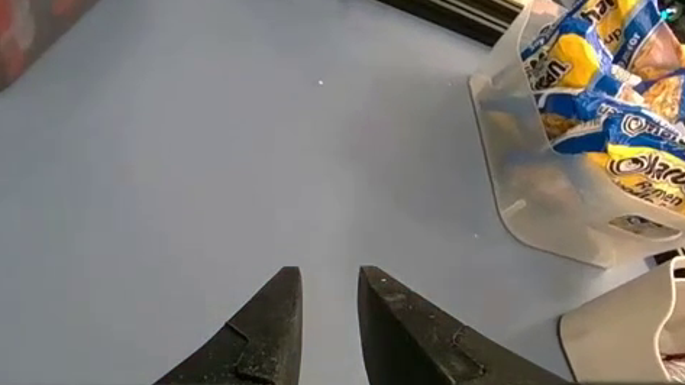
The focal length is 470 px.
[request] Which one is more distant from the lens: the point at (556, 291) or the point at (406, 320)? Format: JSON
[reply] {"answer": "point at (556, 291)"}
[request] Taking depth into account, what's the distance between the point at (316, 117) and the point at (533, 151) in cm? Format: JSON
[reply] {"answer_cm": 14.6}
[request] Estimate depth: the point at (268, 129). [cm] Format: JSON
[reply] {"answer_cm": 28.6}
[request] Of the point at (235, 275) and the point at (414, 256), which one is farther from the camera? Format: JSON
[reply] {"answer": "point at (414, 256)"}
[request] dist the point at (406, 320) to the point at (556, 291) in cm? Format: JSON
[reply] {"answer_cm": 30.1}
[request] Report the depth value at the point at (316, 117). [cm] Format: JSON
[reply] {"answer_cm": 31.3}
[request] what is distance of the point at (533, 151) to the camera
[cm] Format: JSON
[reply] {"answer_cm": 33.1}
